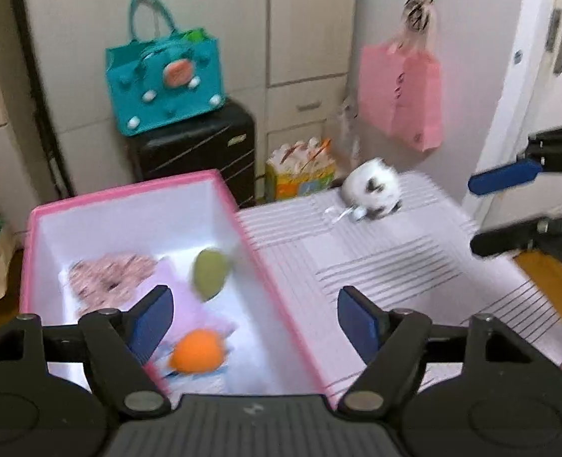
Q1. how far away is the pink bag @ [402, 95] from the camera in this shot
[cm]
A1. 101.6 centimeters or so.

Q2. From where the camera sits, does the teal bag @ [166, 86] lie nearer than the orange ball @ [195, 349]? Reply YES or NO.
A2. NO.

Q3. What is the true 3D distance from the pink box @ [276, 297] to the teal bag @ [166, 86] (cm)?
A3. Looks like 75.3 centimeters.

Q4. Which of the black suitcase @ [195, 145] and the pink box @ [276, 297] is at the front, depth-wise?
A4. The pink box.

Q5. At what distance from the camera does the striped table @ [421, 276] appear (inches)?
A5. Somewhere near 17.8 inches.

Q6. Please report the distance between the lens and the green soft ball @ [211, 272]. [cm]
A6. It's about 39.7 centimeters away.

